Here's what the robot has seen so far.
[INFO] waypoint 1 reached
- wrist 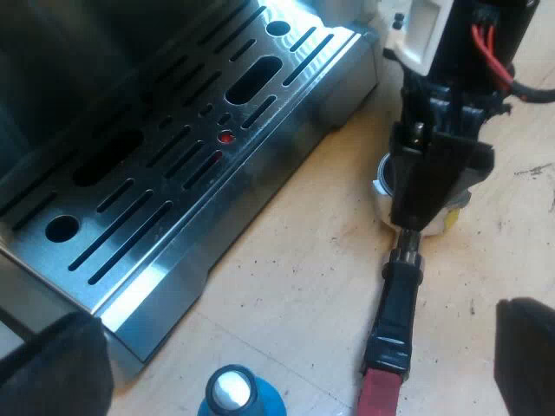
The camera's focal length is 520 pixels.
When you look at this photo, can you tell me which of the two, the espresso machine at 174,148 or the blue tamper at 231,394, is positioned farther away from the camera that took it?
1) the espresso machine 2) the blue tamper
1

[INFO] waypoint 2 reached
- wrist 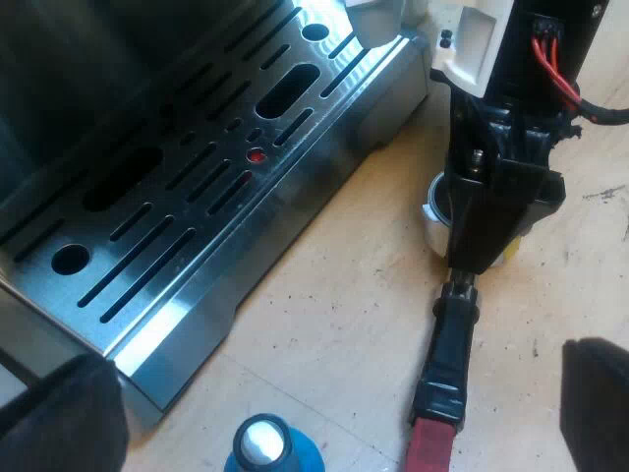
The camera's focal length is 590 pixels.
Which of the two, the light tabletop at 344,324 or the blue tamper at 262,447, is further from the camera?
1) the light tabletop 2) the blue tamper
1

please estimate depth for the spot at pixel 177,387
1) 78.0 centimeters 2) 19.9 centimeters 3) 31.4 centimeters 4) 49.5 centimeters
3

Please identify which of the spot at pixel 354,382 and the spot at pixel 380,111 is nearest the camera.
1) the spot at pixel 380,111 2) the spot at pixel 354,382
2

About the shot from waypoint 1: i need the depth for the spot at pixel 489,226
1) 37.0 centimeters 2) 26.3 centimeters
1

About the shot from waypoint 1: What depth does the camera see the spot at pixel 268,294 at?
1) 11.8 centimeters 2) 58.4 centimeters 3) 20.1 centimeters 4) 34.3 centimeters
4

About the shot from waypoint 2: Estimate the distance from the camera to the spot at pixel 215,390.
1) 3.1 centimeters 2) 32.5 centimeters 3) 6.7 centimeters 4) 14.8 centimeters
2

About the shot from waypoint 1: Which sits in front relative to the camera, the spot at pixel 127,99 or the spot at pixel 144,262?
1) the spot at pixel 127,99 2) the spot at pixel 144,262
2

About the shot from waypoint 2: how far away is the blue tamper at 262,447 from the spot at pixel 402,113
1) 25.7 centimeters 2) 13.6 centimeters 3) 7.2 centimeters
1

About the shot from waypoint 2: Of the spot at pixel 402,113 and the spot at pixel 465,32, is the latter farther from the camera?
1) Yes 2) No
2

